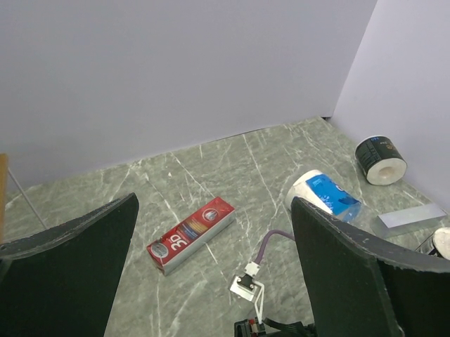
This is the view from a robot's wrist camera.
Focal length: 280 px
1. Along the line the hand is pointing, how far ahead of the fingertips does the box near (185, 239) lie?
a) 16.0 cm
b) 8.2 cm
a) 16.0 cm
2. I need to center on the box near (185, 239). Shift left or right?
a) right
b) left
b) left
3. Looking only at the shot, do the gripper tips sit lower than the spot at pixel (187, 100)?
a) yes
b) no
a) yes
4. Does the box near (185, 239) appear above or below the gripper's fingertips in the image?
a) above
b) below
b) below
